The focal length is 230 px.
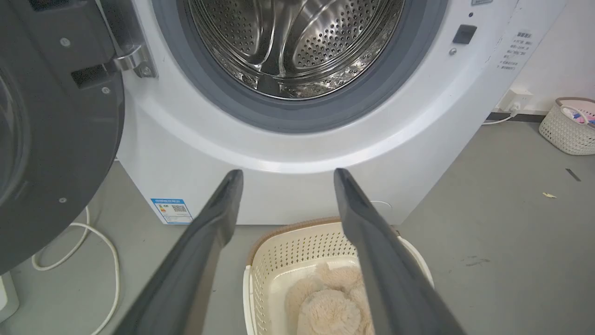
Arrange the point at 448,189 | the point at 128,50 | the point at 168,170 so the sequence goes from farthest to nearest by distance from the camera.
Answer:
1. the point at 448,189
2. the point at 168,170
3. the point at 128,50

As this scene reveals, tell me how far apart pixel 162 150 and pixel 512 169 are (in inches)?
43.84

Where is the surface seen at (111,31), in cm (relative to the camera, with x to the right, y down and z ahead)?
(-21.1, -15.5, 25.9)

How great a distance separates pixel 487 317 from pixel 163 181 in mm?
747

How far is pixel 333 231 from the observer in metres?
0.476

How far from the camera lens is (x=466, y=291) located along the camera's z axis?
0.510m

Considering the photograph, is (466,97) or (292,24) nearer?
(466,97)

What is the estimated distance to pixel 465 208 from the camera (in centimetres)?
67.7

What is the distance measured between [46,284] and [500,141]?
1.526 meters

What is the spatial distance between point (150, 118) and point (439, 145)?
46.8cm

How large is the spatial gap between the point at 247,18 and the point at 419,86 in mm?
474

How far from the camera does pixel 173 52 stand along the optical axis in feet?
0.941

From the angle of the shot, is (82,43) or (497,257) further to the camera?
(497,257)

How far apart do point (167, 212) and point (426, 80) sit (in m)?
0.571

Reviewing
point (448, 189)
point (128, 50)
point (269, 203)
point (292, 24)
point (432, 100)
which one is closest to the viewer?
point (128, 50)

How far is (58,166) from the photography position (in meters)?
0.255

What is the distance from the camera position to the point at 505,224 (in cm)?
64.0

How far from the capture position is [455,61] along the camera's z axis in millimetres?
299

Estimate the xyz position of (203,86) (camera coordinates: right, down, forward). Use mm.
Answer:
(-125, -109, 321)

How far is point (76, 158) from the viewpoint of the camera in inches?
10.41

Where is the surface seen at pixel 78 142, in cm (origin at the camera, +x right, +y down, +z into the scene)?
(-24.7, -2.4, 25.7)

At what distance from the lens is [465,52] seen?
288 mm
